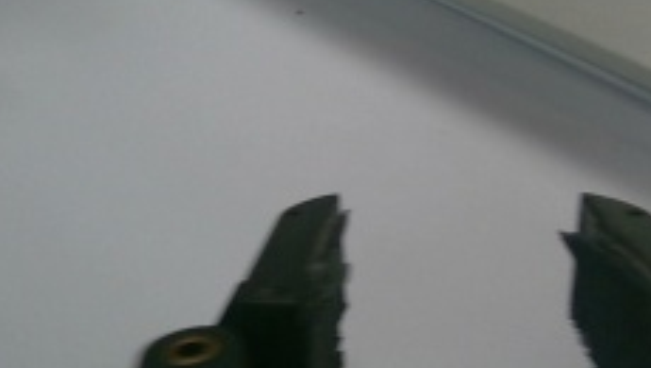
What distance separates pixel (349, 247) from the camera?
approx. 21 cm
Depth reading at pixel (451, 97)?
approx. 24 cm
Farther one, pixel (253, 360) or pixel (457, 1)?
pixel (457, 1)
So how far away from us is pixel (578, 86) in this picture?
approx. 23 cm
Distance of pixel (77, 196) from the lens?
approx. 24 cm
